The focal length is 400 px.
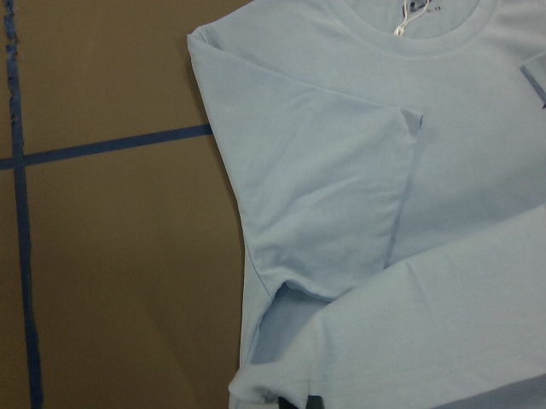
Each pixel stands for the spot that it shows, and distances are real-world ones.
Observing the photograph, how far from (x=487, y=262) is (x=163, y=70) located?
0.316 meters

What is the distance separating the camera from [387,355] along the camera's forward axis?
0.241m

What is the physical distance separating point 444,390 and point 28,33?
44.8cm

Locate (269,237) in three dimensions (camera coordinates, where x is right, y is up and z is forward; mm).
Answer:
(-4, -26, 334)

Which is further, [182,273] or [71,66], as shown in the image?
[71,66]

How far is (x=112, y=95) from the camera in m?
0.359

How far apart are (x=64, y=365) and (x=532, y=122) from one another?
45.5 centimetres

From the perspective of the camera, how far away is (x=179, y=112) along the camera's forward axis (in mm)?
358

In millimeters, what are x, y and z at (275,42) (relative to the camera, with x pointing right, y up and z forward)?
(2, 155, 373)

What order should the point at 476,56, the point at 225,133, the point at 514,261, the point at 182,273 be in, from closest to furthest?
1. the point at 514,261
2. the point at 182,273
3. the point at 225,133
4. the point at 476,56

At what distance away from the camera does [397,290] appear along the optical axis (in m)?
0.269

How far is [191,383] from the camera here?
312 millimetres

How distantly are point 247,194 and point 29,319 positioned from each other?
0.202 m

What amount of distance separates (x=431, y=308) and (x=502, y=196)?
153 mm

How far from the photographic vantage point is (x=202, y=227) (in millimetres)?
337

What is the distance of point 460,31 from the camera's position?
0.382 meters

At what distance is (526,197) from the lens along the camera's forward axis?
1.154 feet

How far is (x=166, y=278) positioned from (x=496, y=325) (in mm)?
244

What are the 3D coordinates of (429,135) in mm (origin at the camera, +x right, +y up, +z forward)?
(142, 65, 360)

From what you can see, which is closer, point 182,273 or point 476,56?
point 182,273

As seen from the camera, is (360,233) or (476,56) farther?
(476,56)

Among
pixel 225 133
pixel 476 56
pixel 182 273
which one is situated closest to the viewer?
pixel 182 273

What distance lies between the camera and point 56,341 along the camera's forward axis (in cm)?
31.4
